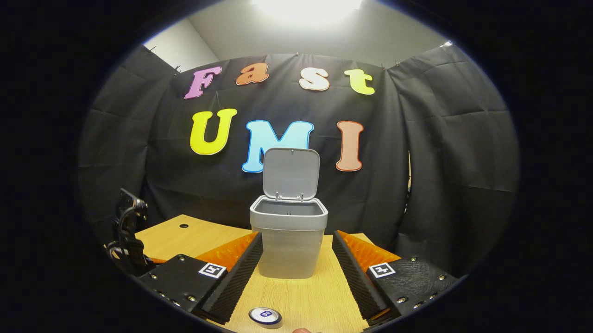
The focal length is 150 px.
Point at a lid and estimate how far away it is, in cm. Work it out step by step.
Pixel: (291, 163)
Endpoints: (262, 172), (318, 175)
Apparent span = √((318 − 262)² + (175 − 172)²) = 56 px
Actual span ≈ 19.1 cm
Distance from the camera = focal length × actual span / apparent span = 150 × 19.1 / 56 = 51.2 cm
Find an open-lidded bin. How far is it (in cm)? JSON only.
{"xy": [287, 212], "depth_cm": 52.2}
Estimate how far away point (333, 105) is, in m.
0.724
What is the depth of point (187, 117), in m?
0.680
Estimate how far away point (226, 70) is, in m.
0.697
